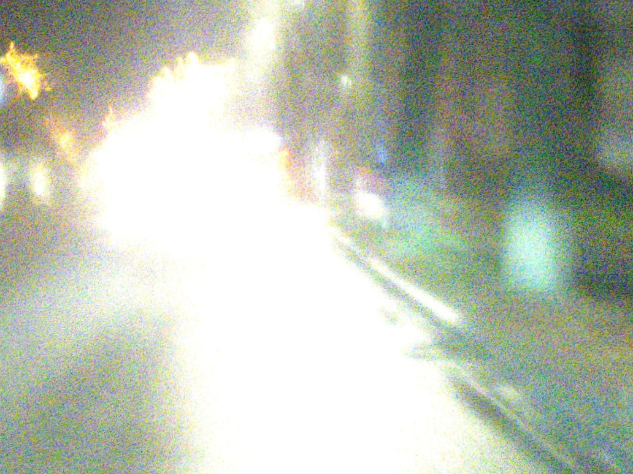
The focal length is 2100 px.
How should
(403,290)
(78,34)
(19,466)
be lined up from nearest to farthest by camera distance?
(19,466), (403,290), (78,34)

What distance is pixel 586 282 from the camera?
18.1 meters

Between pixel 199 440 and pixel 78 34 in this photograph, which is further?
pixel 78 34

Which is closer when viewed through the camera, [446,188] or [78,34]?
[446,188]

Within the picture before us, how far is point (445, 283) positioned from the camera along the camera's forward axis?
70.5 feet

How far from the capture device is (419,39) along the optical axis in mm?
28566

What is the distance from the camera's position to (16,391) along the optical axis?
1264 cm

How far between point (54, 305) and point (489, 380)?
6804 mm

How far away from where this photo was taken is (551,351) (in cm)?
1409

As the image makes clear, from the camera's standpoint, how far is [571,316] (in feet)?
53.6

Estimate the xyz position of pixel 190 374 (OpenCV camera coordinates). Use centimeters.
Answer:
(-86, 93, 1434)

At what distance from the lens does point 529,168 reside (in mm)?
18183

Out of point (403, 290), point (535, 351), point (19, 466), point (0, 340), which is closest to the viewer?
point (19, 466)

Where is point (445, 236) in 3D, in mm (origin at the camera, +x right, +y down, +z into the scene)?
(1719, -13, 28209)

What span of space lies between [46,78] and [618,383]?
58199 mm

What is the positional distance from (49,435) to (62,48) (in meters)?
59.4

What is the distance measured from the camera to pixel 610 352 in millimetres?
13925

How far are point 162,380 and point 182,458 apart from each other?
3.21 meters

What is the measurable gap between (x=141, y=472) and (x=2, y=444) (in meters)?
0.90

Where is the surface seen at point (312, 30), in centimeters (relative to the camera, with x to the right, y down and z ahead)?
(-12, -636, 6515)

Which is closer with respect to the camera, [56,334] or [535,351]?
[535,351]

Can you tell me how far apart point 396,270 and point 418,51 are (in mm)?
4694

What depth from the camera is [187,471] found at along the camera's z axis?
9699mm
